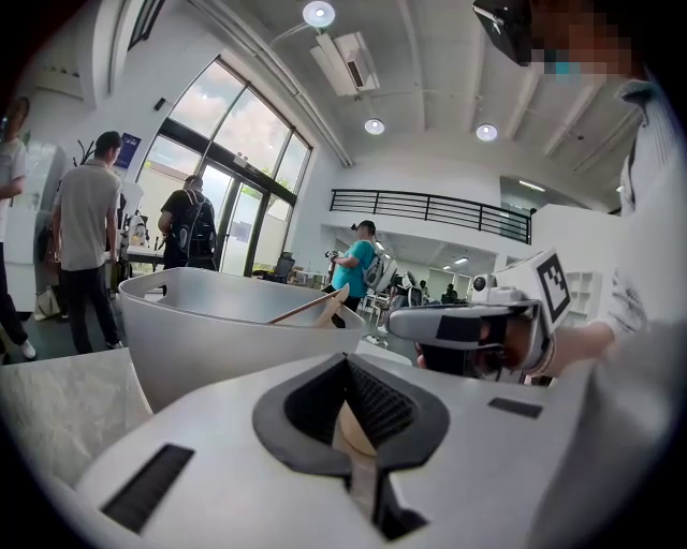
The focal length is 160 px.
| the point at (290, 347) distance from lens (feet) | 0.6 |
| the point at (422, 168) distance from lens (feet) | 13.8 |
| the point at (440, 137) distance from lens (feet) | 12.7 |
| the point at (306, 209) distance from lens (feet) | 14.7 |
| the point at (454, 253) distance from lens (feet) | 16.0 |
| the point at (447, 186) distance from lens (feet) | 12.9 |
